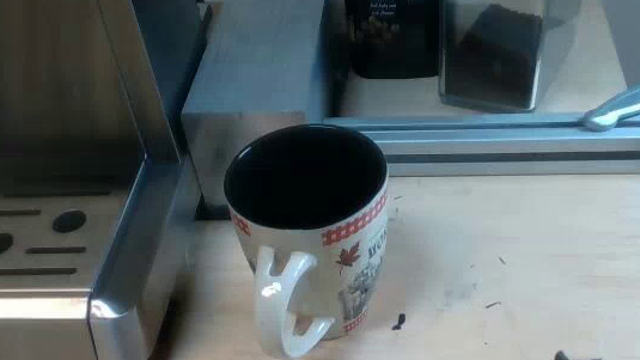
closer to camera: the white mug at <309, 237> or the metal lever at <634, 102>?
Looks like the white mug.

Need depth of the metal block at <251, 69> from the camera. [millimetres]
Its depth is about 476 millimetres.

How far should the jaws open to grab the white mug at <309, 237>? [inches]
Best guess: 2.9 inches.

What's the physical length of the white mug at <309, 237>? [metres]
around 0.118 metres

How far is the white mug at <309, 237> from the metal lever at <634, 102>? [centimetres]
They're about 26.9 centimetres apart.

